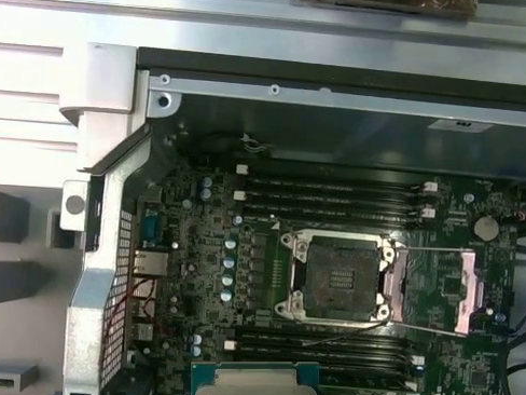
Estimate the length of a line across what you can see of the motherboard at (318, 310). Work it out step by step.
Real size: about 30.4 cm
Edge pixels: (131, 293), (506, 328)
Apparent size = sqrt((506 - 131)^2 + (328 - 293)^2) = 377 px
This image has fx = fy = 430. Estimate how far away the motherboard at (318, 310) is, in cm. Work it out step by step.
Depth = focal length * real size / apparent size = 430 * 30.4 / 377 = 34.7 cm
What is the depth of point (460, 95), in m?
0.194
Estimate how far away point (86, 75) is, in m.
0.192
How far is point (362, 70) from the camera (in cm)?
19.3
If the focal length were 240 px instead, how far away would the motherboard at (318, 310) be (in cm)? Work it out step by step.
Depth = focal length * real size / apparent size = 240 * 30.4 / 377 = 19.4 cm
